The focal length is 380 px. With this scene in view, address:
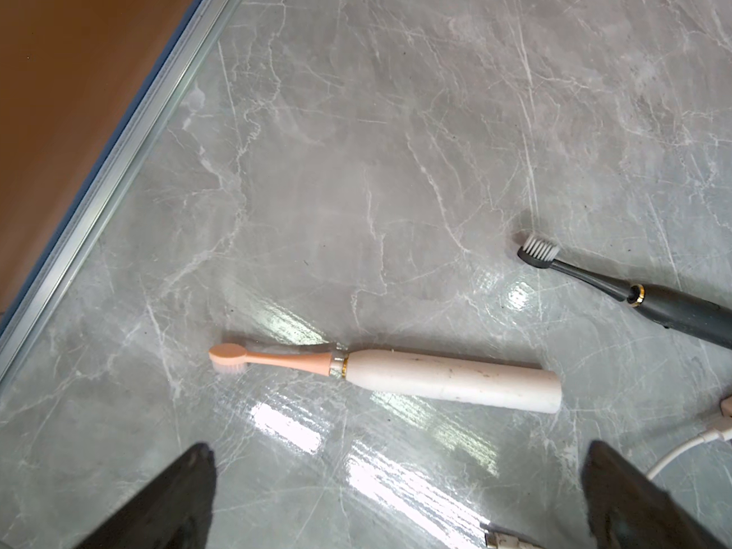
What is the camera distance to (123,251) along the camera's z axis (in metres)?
0.258

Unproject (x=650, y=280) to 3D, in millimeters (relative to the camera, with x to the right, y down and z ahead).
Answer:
(198, 4, 243)

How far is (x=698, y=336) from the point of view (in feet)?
0.763

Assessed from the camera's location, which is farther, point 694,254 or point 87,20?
point 694,254

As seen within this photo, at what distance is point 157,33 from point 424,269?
21.8 cm

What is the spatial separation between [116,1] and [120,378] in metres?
0.211

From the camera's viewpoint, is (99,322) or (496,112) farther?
(99,322)

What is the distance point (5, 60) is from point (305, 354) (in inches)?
8.30

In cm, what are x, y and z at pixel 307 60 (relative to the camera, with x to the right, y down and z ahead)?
(-3.7, -13.2, 24.4)

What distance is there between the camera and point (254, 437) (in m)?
0.261

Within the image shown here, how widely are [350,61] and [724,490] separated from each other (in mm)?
380

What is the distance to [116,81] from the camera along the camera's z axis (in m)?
0.240

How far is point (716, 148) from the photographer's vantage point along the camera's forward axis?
0.235m

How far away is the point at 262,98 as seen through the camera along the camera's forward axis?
0.812 ft

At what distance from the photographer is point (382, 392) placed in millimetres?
256

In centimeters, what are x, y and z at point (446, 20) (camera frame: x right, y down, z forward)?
(5.4, -15.9, 23.8)

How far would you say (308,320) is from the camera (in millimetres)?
255

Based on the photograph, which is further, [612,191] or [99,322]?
[99,322]

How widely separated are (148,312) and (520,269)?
0.244m

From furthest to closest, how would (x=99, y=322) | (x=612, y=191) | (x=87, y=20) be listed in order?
(x=99, y=322) > (x=612, y=191) > (x=87, y=20)

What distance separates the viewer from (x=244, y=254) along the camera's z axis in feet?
0.834

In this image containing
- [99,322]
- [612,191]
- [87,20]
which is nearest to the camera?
[87,20]

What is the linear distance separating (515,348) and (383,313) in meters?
0.093
